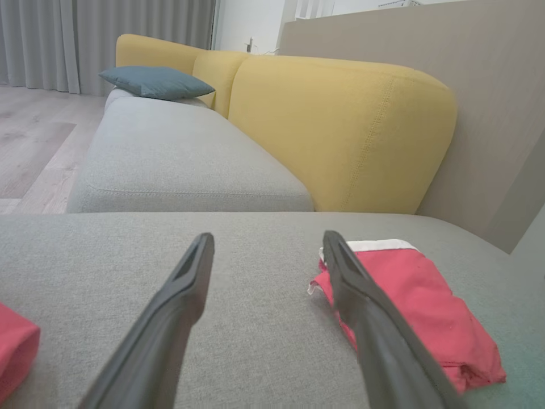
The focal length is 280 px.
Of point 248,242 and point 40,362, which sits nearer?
point 40,362

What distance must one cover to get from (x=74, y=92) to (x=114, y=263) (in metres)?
3.598

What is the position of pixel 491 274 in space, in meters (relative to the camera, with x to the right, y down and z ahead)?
(0.361, 0.116, 0.449)

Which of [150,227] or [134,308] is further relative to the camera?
[150,227]

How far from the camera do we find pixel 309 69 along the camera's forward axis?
0.900m

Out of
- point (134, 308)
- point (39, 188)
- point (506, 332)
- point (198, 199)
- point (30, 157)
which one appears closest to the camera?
point (134, 308)

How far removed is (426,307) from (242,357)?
172 millimetres

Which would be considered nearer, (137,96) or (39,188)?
(39,188)

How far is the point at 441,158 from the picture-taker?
2.511 feet

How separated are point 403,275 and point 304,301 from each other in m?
0.106

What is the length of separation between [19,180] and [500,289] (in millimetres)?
1578

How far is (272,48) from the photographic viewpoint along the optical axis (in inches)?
72.16

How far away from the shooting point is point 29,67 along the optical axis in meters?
2.730

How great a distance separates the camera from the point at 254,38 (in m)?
2.100

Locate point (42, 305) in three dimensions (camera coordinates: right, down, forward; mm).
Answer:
(-192, 84, 217)

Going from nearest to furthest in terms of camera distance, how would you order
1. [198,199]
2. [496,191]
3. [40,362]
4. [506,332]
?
[40,362] < [506,332] < [198,199] < [496,191]

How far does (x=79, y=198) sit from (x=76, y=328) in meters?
0.401

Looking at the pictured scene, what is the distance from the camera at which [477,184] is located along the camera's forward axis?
0.721 meters

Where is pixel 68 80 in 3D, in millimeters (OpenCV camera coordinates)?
(-2189, -1340, 2916)

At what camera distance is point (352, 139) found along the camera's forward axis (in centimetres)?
68.3

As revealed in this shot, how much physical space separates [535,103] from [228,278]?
0.773 m

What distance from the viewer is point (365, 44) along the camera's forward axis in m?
1.083

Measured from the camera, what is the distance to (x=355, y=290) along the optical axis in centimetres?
7.6
